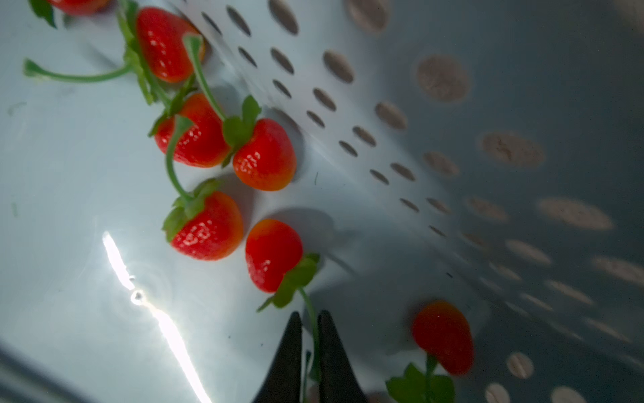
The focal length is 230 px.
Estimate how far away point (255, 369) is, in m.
0.102
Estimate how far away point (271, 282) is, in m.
0.087
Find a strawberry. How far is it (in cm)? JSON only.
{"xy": [162, 28], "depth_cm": 7.8}
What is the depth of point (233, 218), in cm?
8.7
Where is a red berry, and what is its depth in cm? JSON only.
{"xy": [273, 242], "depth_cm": 8.7}
